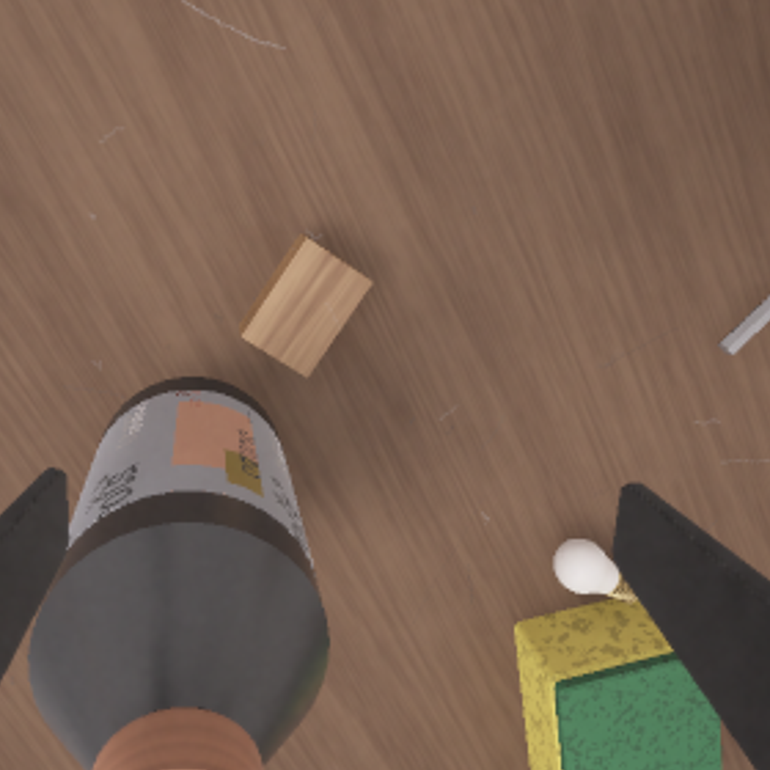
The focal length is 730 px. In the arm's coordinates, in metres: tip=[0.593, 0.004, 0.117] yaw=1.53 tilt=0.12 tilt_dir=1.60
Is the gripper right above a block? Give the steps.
Block: pixel (303, 306)
Going straight down, the gripper lands at: (276, 337)
Offset right in the image ≈ 0.009 m
Offset up in the image ≈ 0.011 m
Image right, in the arm's axes = (cos(yaw), sin(yaw)) = (cos(1.53), sin(1.53)) = (0.041, 0.999)
Image up, in the arm's axes = (-sin(yaw), cos(yaw)) = (-0.999, 0.041)
Move = offset right · image right + offset up · image up = 0.009 · (0.041, 0.999) + 0.011 · (-0.999, 0.041) = (-0.011, 0.009) m
New position = tip + move = (0.593, 0.004) + (-0.011, 0.009) = (0.582, 0.013) m
Length of the move = √((-0.011)² + 0.009²) = 0.014 m
Lined up (within 0.02 m)? 0.014 < 0.02, so yes
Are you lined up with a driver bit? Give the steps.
Driver bit: pixel (765, 312)
Going straight down, the gripper lands at: (276, 337)
Offset right in the image ≈ 0.184 m
Offset up in the image ≈ 0.008 m
Image right, in the arm's axes = (cos(yaw), sin(yaw)) = (cos(1.53), sin(1.53)) = (0.041, 0.999)
Image up, in the arm's axes = (-sin(yaw), cos(yaw)) = (-0.999, 0.041)
Move = offset right · image right + offset up · image up = 0.184 · (0.041, 0.999) + 0.008 · (-0.999, 0.041) = (0.000, 0.184) m
New position = tip + move = (0.593, 0.004) + (0.000, 0.184) = (0.593, 0.188) m
Length of the move = √(0.000² + 0.184²) = 0.184 m
Lined up (within 0.02 m)? 0.184 ≥ 0.02, so no
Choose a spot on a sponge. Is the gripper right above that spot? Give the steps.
Sponge: pixel (617, 730)
Going straight down, the gripper lands at: (276, 337)
Offset right in the image ≈ 0.123 m
Offset up in the image ≈ -0.137 m
Image right, in the arm's axes = (cos(yaw), sin(yaw)) = (cos(1.53), sin(1.53)) = (0.041, 0.999)
Image up, in the arm's axes = (-sin(yaw), cos(yaw)) = (-0.999, 0.041)
Move = offset right · image right + offset up · image up = 0.123 · (0.041, 0.999) + (-0.137) · (-0.999, 0.041) = (0.142, 0.117) m
New position = tip + move = (0.593, 0.004) + (0.142, 0.117) = (0.735, 0.121) m
Length of the move = √(0.142² + 0.117²) = 0.184 m
Lined up (within 0.02 m)? 0.184 ≥ 0.02, so no
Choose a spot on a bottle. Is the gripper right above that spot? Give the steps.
Bottle: pixel (182, 620)
Going straight down, the gripper lands at: (276, 337)
Offset right in the image ≈ -0.027 m
Offset up in the image ≈ -0.028 m
Image right, in the arm's axes = (cos(yaw), sin(yaw)) = (cos(1.53), sin(1.53)) = (0.041, 0.999)
Image up, in the arm's axes = (-sin(yaw), cos(yaw)) = (-0.999, 0.041)
Move = offset right · image right + offset up · image up = -0.027 · (0.041, 0.999) + (-0.028) · (-0.999, 0.041) = (0.027, -0.028) m
New position = tip + move = (0.593, 0.004) + (0.027, -0.028) = (0.620, -0.024) m
Length of the move = √(0.027² + (-0.028)²) = 0.039 m
Lined up (within 0.02 m)? 0.039 ≥ 0.02, so no
